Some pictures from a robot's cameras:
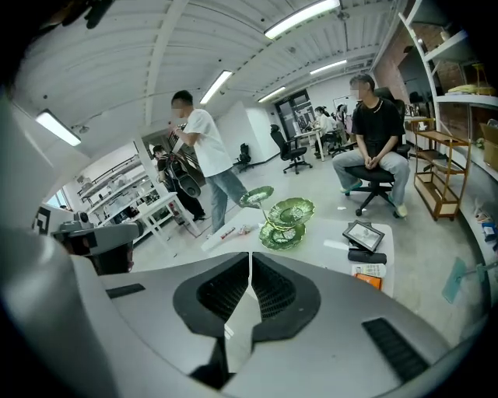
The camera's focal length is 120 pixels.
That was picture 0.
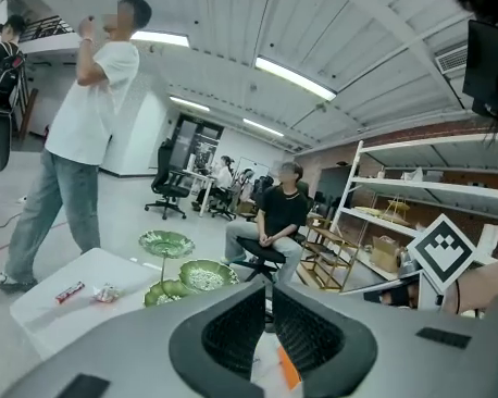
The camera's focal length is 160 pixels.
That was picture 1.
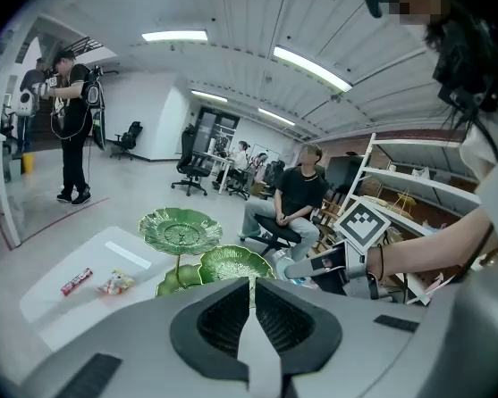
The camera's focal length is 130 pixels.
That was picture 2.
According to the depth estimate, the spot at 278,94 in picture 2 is 3.05 metres from the camera.
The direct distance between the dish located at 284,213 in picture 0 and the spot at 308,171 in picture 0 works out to 2.16 metres.
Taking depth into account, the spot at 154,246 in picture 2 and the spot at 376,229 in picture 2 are 0.33 metres apart.
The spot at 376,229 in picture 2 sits 0.14 metres from the camera.
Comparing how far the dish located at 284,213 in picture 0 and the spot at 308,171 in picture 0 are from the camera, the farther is the spot at 308,171 in picture 0.
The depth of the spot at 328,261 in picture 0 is 0.37 metres.
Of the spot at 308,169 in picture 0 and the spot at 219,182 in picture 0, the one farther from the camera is the spot at 308,169 in picture 0.
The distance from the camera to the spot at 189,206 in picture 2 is 1.85 metres.
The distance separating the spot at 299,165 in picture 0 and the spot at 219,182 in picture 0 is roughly 2.36 metres.
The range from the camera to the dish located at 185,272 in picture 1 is 0.50 metres.
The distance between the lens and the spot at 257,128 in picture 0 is 4.38 metres.
